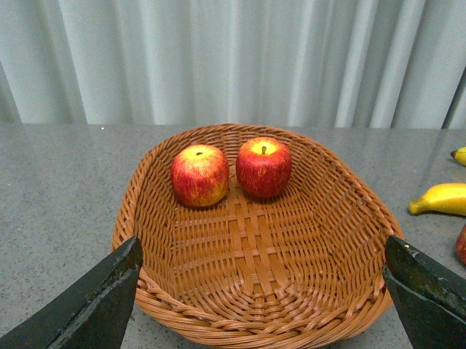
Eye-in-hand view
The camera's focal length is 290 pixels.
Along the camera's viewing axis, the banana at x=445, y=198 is 14.2 in out.
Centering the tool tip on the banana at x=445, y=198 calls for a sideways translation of 10.2 in to the right.
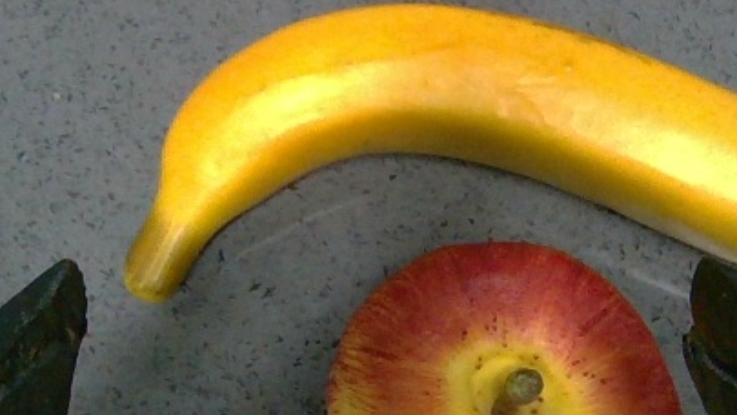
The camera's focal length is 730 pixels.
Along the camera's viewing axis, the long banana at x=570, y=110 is 6.9 in out.
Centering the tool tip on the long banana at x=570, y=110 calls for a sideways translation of 2.2 in to the right.
